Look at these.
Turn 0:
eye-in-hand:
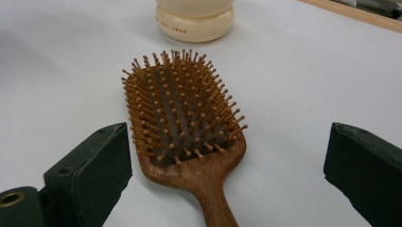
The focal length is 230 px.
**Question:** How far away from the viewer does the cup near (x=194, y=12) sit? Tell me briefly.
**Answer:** Approximately 25.9 centimeters.

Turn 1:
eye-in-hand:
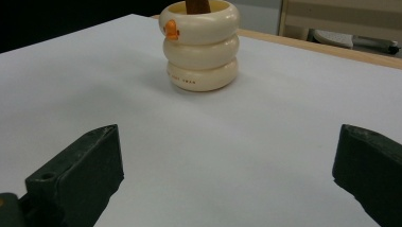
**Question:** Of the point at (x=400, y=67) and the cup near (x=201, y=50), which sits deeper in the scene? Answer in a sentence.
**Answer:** The point at (x=400, y=67) is the more distant one.

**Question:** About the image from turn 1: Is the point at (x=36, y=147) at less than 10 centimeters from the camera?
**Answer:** no

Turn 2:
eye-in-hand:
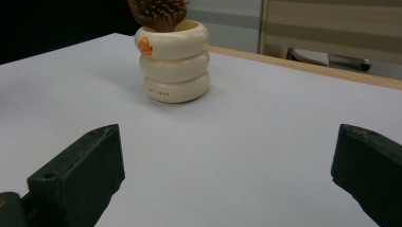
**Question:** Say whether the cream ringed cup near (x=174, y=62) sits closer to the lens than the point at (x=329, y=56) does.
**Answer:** yes

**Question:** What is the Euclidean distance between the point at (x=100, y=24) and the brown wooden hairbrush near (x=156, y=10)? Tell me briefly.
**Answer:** Looks like 86.8 centimeters.

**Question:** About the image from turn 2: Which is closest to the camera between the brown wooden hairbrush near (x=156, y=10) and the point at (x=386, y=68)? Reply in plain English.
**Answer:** The brown wooden hairbrush near (x=156, y=10), by the look of it.

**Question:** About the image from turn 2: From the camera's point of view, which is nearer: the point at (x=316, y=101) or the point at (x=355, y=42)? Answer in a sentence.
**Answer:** The nearer one is the point at (x=316, y=101).

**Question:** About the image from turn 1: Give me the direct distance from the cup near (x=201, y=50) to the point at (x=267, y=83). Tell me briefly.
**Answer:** approx 11.1 centimeters

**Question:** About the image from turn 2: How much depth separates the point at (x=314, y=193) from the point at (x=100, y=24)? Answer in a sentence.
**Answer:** I'd say 84.5 centimeters.

